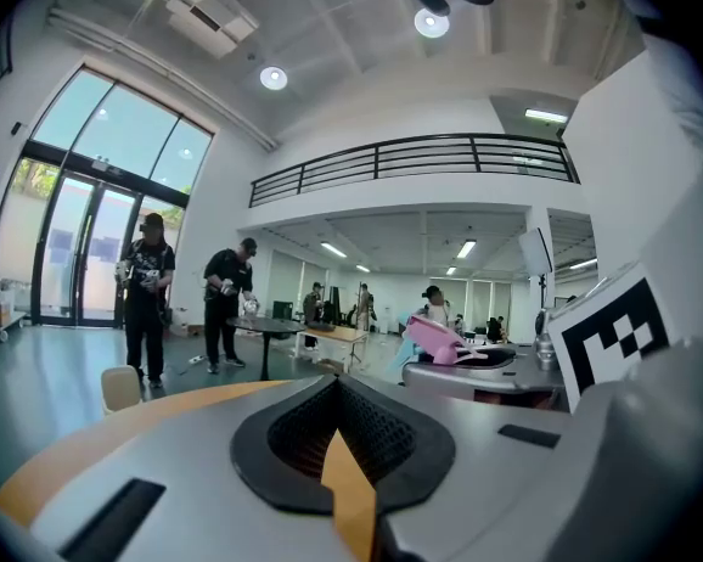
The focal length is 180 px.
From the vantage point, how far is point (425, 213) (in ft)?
6.858

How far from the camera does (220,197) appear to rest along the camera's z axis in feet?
8.101

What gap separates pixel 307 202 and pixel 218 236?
1.616 meters

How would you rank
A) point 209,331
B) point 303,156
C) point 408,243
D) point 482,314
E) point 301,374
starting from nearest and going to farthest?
1. point 209,331
2. point 301,374
3. point 303,156
4. point 408,243
5. point 482,314

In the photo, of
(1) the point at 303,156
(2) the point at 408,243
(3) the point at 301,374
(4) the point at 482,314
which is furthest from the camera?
(4) the point at 482,314

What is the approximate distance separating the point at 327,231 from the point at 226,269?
1.985 meters

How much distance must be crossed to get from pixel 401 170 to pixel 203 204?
2.905 meters

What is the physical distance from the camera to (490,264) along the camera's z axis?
364.0cm

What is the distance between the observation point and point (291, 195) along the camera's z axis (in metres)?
2.623

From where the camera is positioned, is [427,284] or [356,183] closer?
[356,183]

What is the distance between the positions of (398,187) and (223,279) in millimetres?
2011

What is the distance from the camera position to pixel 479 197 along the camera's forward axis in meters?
1.524

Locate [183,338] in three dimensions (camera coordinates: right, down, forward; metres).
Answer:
(-2.234, 0.769, 1.824)

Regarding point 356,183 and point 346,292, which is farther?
point 346,292

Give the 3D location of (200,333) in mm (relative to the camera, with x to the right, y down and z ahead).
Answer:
(-2281, 801, 2205)

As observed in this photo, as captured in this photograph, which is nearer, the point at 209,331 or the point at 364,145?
the point at 209,331

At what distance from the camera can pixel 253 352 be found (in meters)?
2.164

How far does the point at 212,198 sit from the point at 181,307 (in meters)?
1.761

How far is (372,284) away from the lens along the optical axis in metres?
5.543

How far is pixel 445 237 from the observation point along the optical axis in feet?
9.165

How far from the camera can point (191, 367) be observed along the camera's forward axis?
4.156ft

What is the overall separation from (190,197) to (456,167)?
365.9 centimetres

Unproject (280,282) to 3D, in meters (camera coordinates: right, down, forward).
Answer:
(-1.600, 0.038, 3.951)
